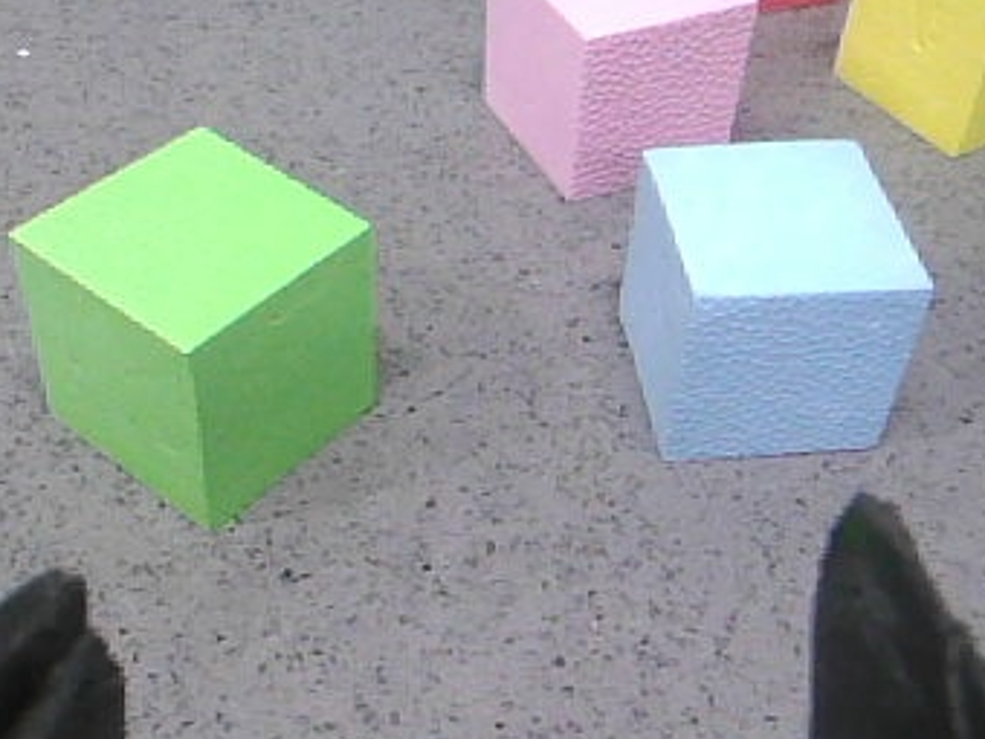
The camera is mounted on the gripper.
Give the depth of the block located at <195, 285> relative to the camera. Use a full sentence.
From where the picture was taken, the block located at <195, 285> is about 320mm away.
Before the grasp: does the block located at <195, 285> fit within a 40mm grip aperture?
No
